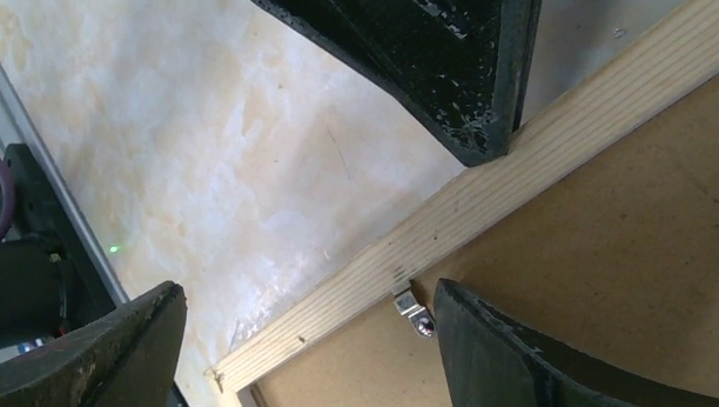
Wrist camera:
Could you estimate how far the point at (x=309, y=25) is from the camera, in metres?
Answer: 0.110
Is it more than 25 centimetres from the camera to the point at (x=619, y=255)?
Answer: No
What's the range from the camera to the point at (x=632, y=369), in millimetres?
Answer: 127
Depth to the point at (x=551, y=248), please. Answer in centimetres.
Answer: 13.5
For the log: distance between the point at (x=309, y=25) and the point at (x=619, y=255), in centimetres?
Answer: 9.1
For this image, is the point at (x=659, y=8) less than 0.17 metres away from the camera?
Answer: Yes
